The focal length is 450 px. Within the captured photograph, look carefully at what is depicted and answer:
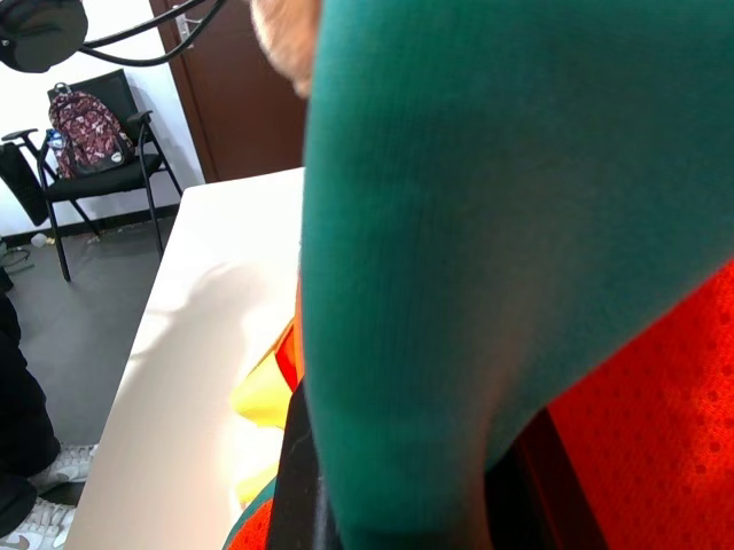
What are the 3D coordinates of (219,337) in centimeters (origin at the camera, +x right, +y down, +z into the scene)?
(-12.9, 5.5, 40.9)

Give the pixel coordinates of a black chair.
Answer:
(106, 180)

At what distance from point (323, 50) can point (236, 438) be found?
0.299m

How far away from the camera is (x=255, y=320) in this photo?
0.425 m

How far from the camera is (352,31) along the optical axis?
0.051 m

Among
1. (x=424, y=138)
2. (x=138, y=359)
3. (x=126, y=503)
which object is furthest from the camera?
(x=138, y=359)

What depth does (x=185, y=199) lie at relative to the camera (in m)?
0.709

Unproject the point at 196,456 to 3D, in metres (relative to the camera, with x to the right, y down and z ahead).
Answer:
(-0.110, 0.119, 0.299)

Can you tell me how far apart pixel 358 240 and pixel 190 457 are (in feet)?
0.974

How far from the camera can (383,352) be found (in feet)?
0.176

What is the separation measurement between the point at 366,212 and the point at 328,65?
0.057 feet

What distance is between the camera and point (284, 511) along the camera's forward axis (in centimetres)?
6.1

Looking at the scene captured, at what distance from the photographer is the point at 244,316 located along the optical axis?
1.416 ft

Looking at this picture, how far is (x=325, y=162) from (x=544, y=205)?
27 millimetres

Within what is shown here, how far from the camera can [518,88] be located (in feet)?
0.171

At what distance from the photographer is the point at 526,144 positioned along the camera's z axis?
5.3cm

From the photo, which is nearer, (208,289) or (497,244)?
(497,244)

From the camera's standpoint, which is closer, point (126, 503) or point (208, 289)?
point (126, 503)
